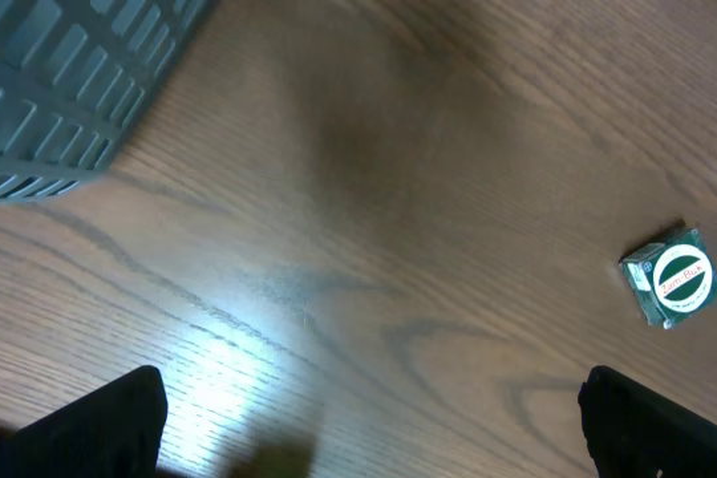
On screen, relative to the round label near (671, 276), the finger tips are lower.
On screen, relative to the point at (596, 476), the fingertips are higher.
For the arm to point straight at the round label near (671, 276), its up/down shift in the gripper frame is 11 centimeters down.
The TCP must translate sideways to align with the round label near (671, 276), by 25 centimeters right.
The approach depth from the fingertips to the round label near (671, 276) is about 23 centimeters.
